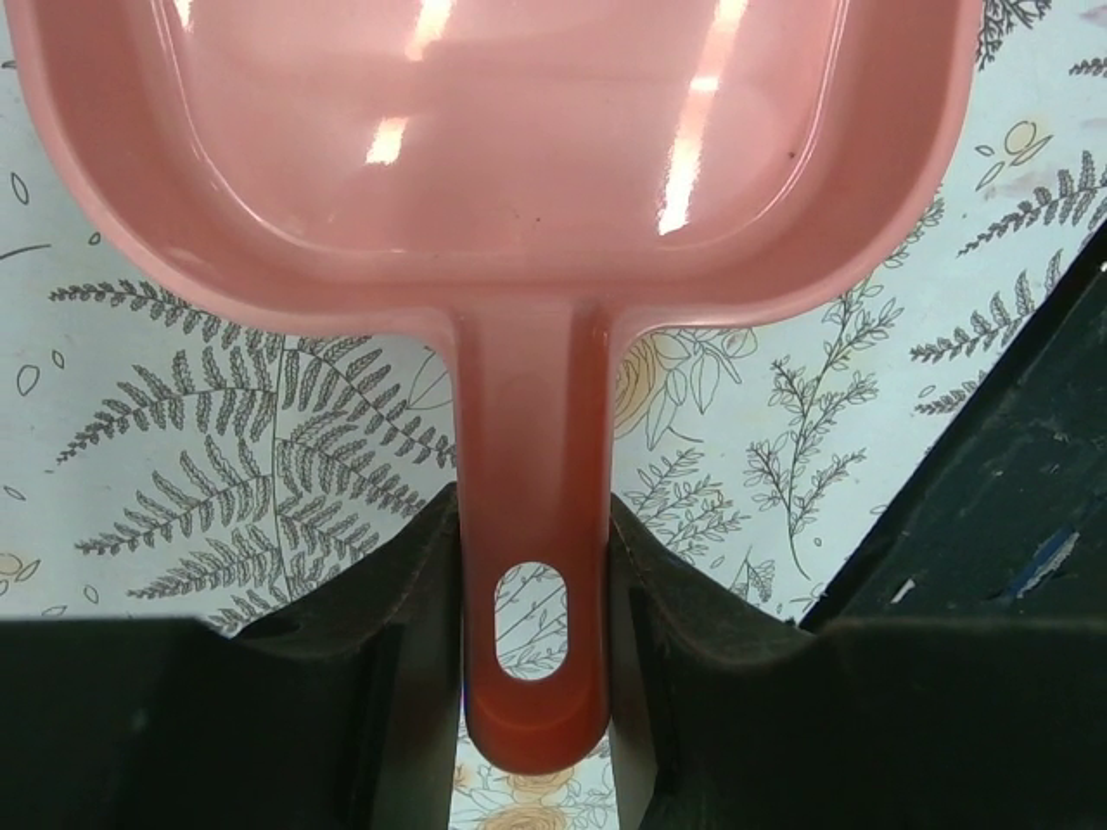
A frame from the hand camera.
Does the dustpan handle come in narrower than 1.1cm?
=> No
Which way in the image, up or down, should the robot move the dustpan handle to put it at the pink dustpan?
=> Up
